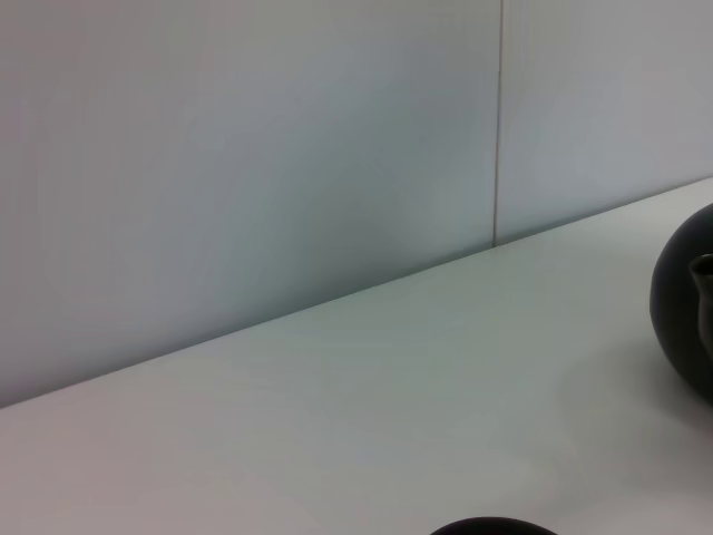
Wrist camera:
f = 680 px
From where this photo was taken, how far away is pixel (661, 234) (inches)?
The distance from the camera to pixel (661, 234) is 21.6 inches.
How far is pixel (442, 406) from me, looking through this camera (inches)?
The distance from the camera to pixel (442, 406) is 12.6 inches.
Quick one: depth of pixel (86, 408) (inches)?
The distance between the lens and pixel (86, 408) is 13.3 inches.
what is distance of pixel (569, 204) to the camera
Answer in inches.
From the lens, pixel (569, 204) is about 23.7 inches away.
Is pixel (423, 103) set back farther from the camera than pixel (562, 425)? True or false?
True.
